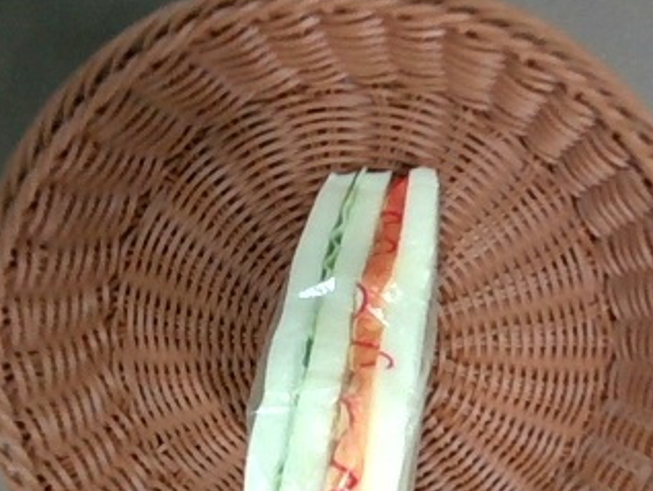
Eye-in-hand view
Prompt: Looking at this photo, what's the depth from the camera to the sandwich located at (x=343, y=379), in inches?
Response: about 10.7 inches

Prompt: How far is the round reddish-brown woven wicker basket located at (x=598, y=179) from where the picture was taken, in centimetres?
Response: about 30.8 centimetres

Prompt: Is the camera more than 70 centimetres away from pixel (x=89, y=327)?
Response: no

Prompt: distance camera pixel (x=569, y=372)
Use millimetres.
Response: about 335 millimetres

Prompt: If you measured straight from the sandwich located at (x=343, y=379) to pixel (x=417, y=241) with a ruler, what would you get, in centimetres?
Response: about 6.1 centimetres

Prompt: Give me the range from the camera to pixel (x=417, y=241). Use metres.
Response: about 0.298 metres

